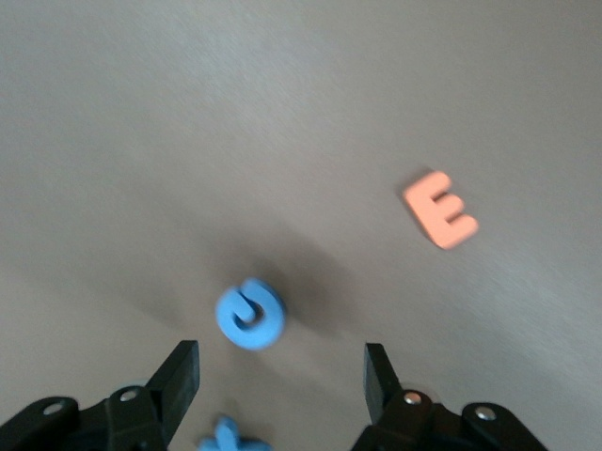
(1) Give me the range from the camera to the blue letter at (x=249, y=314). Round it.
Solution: 7 inches.
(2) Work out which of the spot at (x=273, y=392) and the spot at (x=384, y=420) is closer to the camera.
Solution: The spot at (x=384, y=420).
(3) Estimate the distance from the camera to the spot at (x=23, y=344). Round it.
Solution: 8 inches.
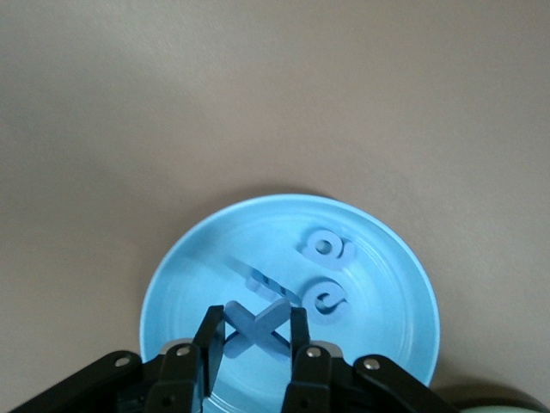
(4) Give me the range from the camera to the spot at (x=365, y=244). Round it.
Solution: 9 inches.
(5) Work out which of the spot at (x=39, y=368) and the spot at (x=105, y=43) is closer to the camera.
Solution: The spot at (x=105, y=43).
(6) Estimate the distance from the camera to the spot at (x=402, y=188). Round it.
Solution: 9 inches.
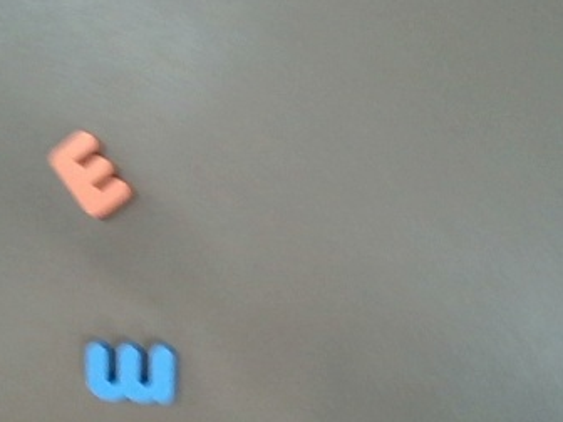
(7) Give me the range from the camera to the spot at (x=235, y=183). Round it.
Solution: 10 inches.
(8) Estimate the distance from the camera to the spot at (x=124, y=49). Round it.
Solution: 10 inches.
